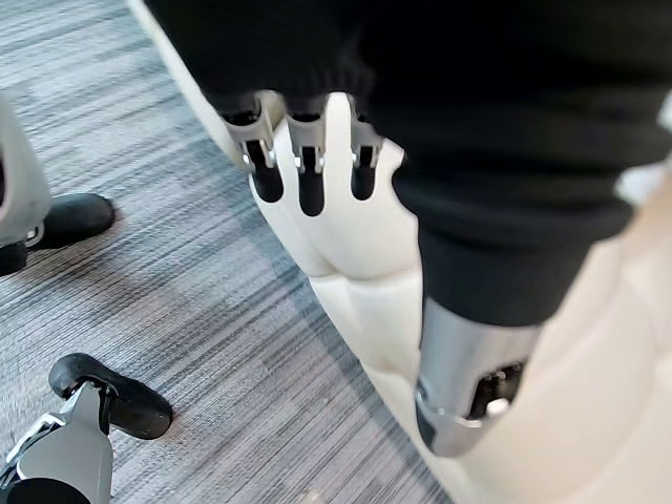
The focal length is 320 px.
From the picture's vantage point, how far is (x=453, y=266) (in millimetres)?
67

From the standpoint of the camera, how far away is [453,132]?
0.056 metres

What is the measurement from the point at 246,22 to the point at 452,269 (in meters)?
0.062

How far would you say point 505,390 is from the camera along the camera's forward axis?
8.0cm

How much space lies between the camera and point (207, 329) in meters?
0.573

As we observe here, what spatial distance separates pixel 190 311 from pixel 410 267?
0.438m

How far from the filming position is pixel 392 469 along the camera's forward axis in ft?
2.266

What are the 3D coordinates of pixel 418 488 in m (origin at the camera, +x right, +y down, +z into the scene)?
(0.165, 0.514, 0.718)

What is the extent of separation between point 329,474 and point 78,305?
543 millimetres

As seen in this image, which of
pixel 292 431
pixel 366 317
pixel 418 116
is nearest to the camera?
pixel 418 116

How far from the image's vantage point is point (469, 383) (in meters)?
0.078

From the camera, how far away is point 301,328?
0.637 meters

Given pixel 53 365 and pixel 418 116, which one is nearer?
pixel 418 116

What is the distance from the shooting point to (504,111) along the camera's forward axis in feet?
0.164

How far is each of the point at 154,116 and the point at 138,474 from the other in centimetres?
62.2

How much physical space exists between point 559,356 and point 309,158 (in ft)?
1.069

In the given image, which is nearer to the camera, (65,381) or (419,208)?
(419,208)

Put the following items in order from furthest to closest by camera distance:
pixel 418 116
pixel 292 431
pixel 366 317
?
pixel 292 431, pixel 366 317, pixel 418 116

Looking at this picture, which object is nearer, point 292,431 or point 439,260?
point 439,260

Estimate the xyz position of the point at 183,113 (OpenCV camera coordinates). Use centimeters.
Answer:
(-31.3, -28.4, 61.3)

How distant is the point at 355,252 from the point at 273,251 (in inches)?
13.45

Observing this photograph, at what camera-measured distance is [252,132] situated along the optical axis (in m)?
0.129

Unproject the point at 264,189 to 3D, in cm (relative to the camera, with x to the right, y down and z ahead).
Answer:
(-4.3, -3.8, 16.8)
